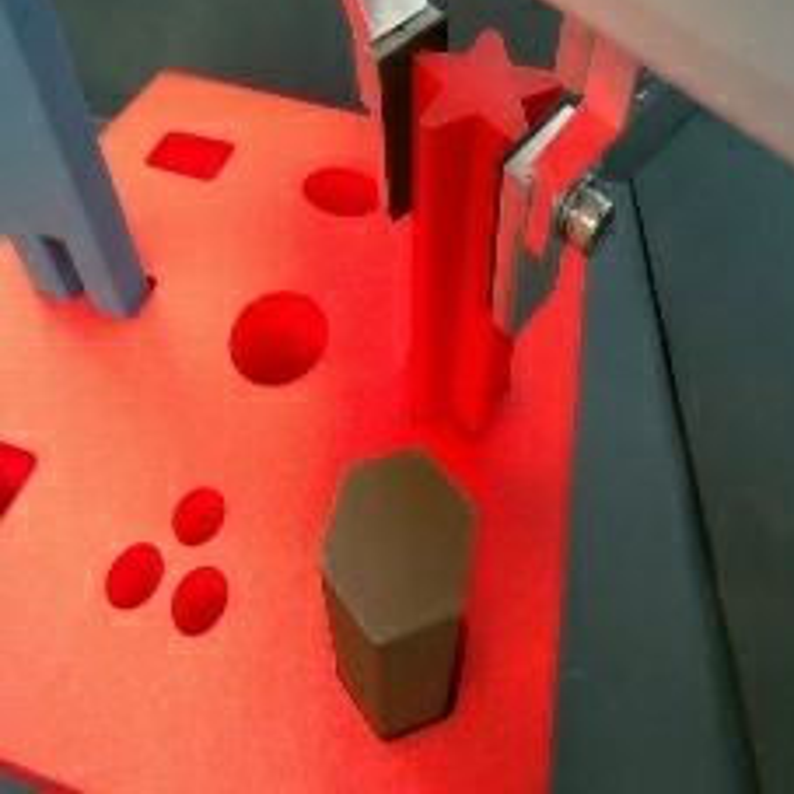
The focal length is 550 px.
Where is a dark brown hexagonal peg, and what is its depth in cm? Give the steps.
Pixel: (400, 533)
Edges: (322, 583), (464, 601)
Size in pixels = √((464 − 322)² + (601 − 583)²) = 143 px
True size ≈ 2.8 cm
Distance from the camera = focal length × true size ÷ size in pixels = 550 × 2.8 ÷ 143 = 10.8 cm
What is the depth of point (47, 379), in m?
0.19
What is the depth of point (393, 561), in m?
0.11
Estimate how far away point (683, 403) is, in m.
0.25
